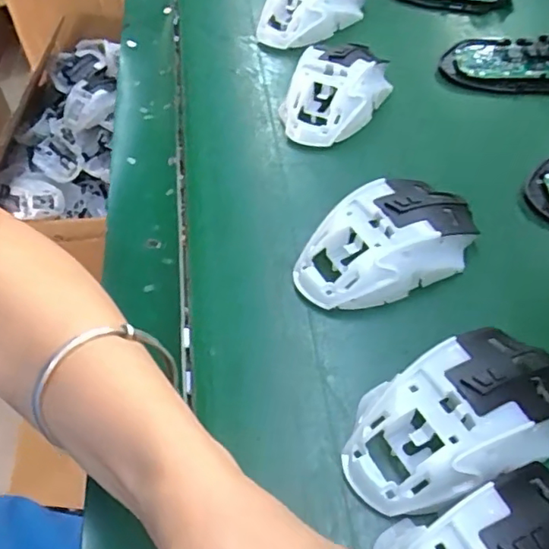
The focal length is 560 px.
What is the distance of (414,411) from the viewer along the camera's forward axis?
0.836ft

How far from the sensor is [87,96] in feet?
2.930

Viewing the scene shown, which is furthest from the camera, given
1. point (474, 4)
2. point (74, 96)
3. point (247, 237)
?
point (74, 96)

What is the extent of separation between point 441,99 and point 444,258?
18.0 centimetres

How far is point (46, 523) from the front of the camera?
0.403 metres

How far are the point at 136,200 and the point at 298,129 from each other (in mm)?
131

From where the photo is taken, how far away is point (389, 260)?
0.311 meters

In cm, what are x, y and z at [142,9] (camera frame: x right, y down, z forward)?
(-13.3, -26.5, 56.7)

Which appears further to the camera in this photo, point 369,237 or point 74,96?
point 74,96

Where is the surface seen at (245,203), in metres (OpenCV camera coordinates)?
(-0.021, -0.050, 0.396)

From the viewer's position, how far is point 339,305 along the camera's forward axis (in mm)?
321

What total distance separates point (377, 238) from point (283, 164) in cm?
12.4

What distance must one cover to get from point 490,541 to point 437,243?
16.2cm

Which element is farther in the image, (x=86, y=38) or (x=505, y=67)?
(x=86, y=38)

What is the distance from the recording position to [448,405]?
254 millimetres

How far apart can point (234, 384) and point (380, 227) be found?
0.122 metres

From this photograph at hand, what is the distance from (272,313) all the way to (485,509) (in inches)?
6.04

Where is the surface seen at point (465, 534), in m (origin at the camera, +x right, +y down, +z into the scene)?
(0.075, 0.103, 0.217)

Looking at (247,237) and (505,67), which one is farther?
(505,67)

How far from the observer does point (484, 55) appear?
0.468 m

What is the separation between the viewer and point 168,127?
446 mm

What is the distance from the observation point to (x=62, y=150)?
2.988 ft

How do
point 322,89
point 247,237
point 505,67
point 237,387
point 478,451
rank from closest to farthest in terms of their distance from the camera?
point 478,451 < point 237,387 < point 247,237 < point 322,89 < point 505,67
